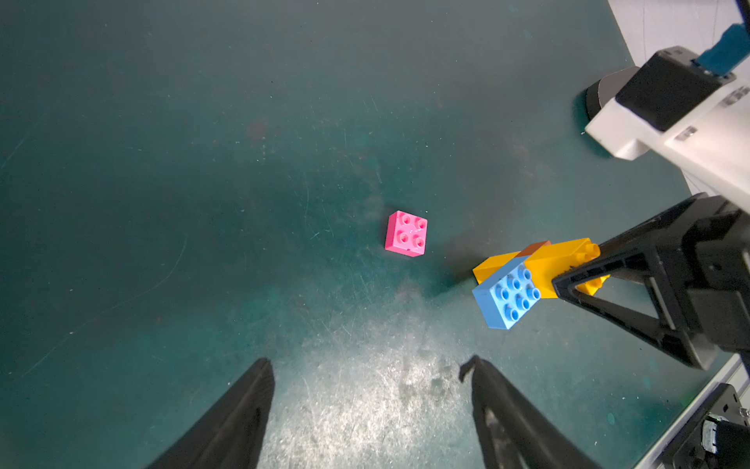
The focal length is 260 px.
> How far do I shift left or right to line up with the pink brick located at (405, 233)?
A) right by 3.0 cm
B) left by 3.0 cm
A
> How far away does the pink brick located at (405, 233) sit from the point where this was shot?
A) 23.0 cm
B) 49.5 cm
C) 10.7 cm
A
